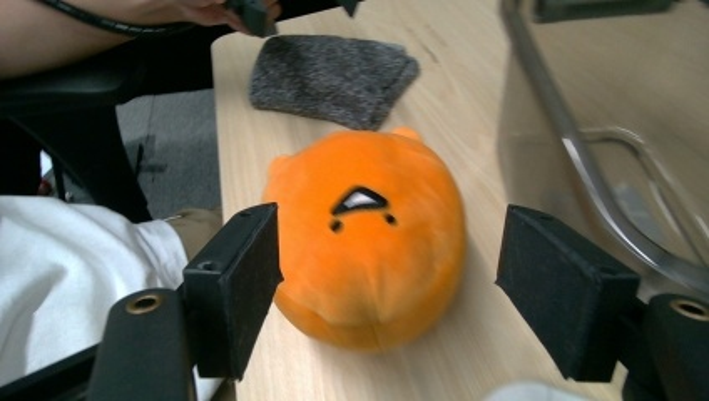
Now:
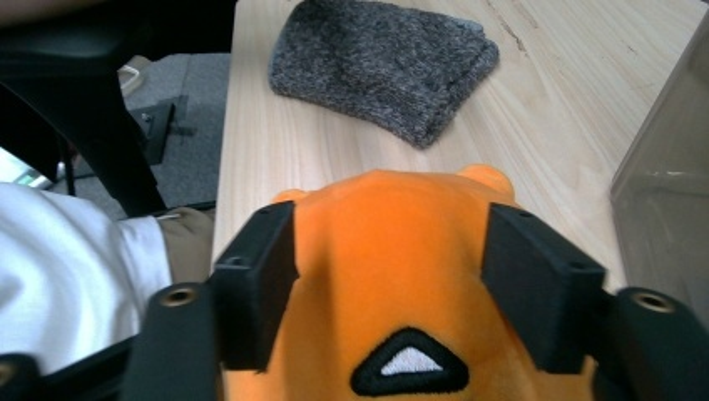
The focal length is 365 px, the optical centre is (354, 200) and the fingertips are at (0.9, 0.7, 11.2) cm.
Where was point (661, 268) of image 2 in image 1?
[527, 189]
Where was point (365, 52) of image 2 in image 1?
[320, 71]
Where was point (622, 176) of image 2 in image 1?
[500, 135]
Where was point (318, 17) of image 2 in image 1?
[283, 49]
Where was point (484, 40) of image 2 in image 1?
[406, 57]
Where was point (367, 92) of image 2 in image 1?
[325, 99]
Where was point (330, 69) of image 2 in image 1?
[296, 85]
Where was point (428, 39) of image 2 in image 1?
[366, 58]
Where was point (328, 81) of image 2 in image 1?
[295, 94]
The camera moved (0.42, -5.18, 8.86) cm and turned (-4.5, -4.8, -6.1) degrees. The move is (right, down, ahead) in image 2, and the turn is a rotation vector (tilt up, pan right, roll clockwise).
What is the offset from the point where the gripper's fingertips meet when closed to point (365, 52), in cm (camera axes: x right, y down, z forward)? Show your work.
Same point in image 1: (320, 71)
Lens distortion: small, but there's too little parallax to triangulate reliably
Depth ≈ 27.5 cm
Right of the camera = (x - centre x) × depth / focal length = (365 - 354) × 27.5 / 365 = 0.8 cm
Down from the camera = (y - centre y) × depth / focal length = (52 - 200) × 27.5 / 365 = -11.2 cm
From the fingertips = (right, down, depth) - fingertips = (0.8, -11.2, 27.5) - (0.9, 0.7, 11.2) = (-0.1, -11.9, 16.3) cm
Would closing now pinch that exact spot? no
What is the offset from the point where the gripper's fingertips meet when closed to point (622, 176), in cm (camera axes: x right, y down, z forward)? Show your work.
Same point in image 1: (500, 135)
Lens distortion: small
With the camera's turn undone = (500, 135) rotated by (4.5, 4.8, 6.1) degrees = (548, 120)
Shift in x = 548 - 622 = -74 px
Pixels from centre = 548 - 354 = 194 px
Depth = (focal length × move right - pixels from centre × move ahead) / shift = (365 × 0.42 - 194 × 8.86) / (-74) = (153.3 - 1718.84) / (-74) = -1565.54 / (-74) = 21.2 cm
Right of the camera ≈ 15.8 cm
Down from the camera ≈ -1.4 cm
From the fingertips = (right, down, depth) - fingertips = (15.8, -1.4, 21.2) - (0.9, 0.7, 11.2) = (14.9, -2.1, 10.0) cm
Would closing now pinch that exact spot? no
